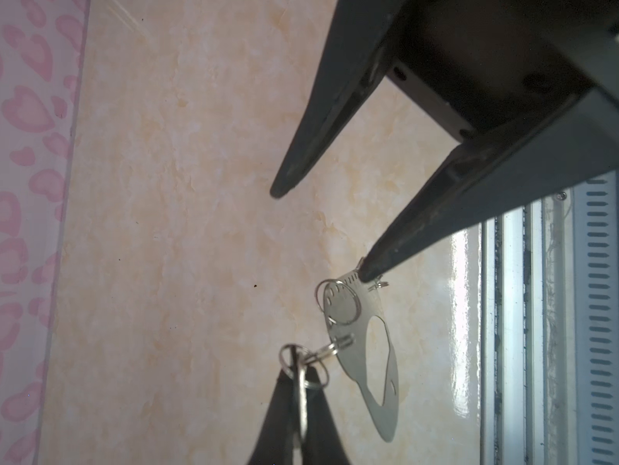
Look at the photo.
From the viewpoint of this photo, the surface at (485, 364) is 32.8 cm away.
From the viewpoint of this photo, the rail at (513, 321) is 32.6 cm away.
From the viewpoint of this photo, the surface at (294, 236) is 38.6 cm away.
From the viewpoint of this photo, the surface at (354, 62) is 7.8 cm away.
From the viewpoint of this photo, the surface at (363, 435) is 34.6 cm away.
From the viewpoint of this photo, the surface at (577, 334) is 31.1 cm away.
